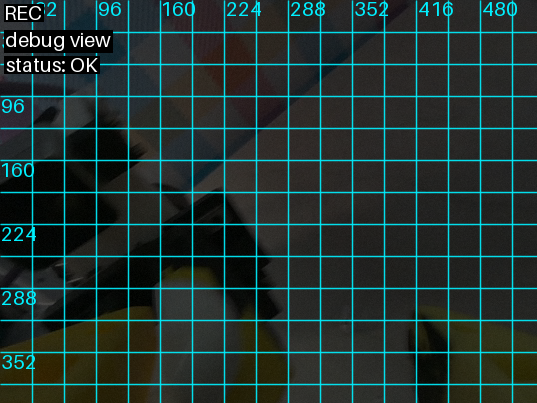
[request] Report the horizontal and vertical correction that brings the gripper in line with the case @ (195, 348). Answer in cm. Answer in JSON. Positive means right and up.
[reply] {"right_cm": -2.2, "up_cm": -1.2}
